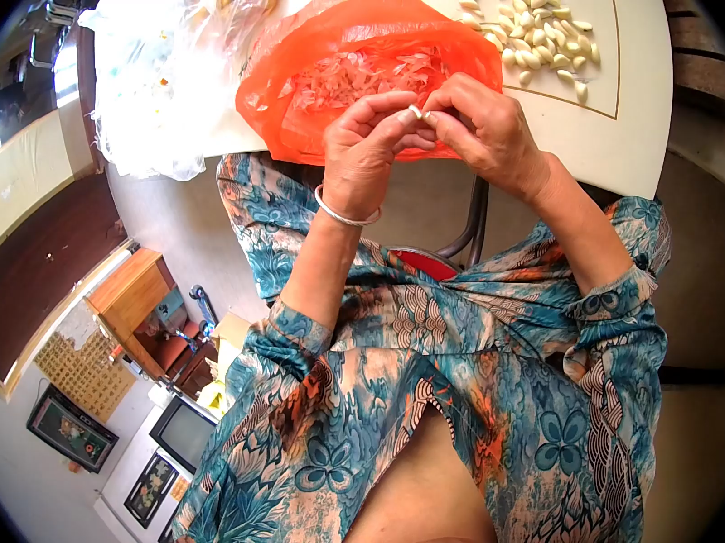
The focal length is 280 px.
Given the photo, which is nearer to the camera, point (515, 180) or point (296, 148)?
point (515, 180)

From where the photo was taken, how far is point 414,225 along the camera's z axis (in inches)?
34.44

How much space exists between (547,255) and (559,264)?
2.2 centimetres

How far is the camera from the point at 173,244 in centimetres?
165.6

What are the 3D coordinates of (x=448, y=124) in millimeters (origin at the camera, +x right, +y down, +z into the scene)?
(67, -116, 190)

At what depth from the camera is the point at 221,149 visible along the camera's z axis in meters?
0.389

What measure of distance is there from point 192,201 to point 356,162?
4.514 feet

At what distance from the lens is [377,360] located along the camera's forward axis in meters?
0.238

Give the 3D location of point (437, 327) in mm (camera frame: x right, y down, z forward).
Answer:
(86, 63, 305)

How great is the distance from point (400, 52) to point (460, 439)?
1.127ft

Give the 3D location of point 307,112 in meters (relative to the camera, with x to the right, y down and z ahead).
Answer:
(-0.068, -0.196, 0.297)

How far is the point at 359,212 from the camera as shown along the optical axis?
249 millimetres

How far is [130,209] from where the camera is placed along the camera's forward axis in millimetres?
1733

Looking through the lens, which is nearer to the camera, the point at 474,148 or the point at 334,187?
the point at 474,148

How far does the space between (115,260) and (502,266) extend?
118.07 inches

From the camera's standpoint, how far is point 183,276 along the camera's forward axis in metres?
1.900

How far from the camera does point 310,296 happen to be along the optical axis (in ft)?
0.911

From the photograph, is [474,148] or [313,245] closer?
[474,148]

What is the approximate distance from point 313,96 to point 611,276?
0.376 m

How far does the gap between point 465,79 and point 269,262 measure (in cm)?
36.1

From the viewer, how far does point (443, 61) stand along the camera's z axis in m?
0.219
